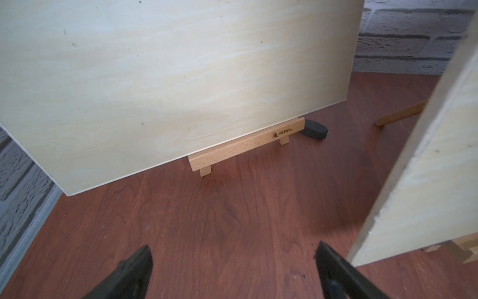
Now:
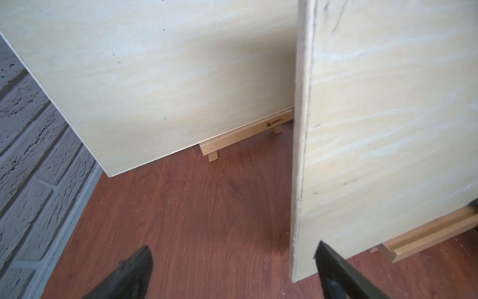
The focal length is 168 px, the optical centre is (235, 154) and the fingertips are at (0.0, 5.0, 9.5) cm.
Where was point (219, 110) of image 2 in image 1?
[214, 115]
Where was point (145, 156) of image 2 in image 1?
[117, 170]
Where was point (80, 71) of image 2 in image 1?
[13, 53]
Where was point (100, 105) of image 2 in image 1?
[48, 104]
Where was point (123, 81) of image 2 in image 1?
[81, 72]
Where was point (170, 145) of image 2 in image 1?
[150, 158]
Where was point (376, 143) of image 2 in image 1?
out of view
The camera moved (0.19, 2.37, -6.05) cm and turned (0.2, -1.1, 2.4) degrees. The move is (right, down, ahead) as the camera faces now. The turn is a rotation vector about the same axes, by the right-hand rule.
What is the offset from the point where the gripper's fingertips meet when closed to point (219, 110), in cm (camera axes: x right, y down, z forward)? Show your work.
In image 1: (214, 115)
Lens distortion: small
Corrected for the turn = (214, 115) rotated by (-0.2, 1.1, -2.4) degrees = (216, 117)
Parallax in y = 117 - 110 = 7 px, too small to triangulate
Estimated depth ≈ 29.4 cm
Right of the camera ≈ -2.8 cm
Down from the camera ≈ -7.2 cm
From the fingertips = (right, down, depth) - fingertips = (-2.8, -7.2, 29.4) - (0.0, 5.0, 9.5) = (-2.8, -12.2, 19.9) cm
Between the fingers? no
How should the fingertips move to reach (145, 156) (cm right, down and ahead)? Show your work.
In image 1: (117, 170)
Lens distortion: small
Corrected for the turn = (117, 170) rotated by (-0.2, 1.1, -2.4) degrees = (122, 175)
Parallax in x = 122 - 145 = -23 px
Pixels from centre = 122 - 235 = -113 px
Depth = (focal length × move right - pixels from centre × move ahead) / parallax = (168 × 0.19 - (-113) × (-6.05)) / (-23) = (31.92 - 683.65) / (-23) = -651.73 / (-23) = 28.3 cm
Right of the camera = (x - centre x) × depth / focal length = (145 - 235) × 28.3 / 168 = -15.2 cm
Down from the camera = (y - centre y) × depth / focal length = (156 - 154) × 28.3 / 168 = 0.3 cm
From the fingertips = (right, down, depth) - fingertips = (-15.2, 0.3, 28.3) - (0.0, 5.0, 9.5) = (-15.2, -4.7, 18.8) cm
Between the fingers? no
